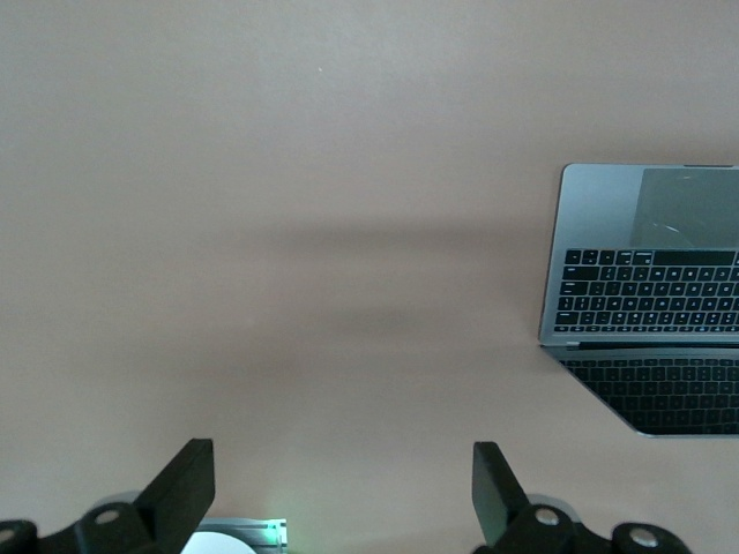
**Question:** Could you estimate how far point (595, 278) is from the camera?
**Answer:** Around 0.497 m.

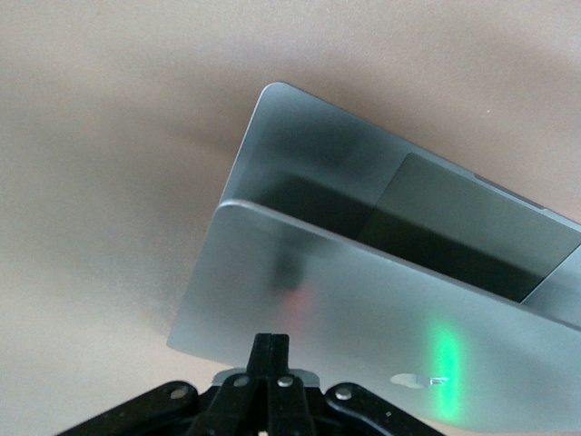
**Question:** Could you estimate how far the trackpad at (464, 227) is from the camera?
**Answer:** Around 0.215 m.

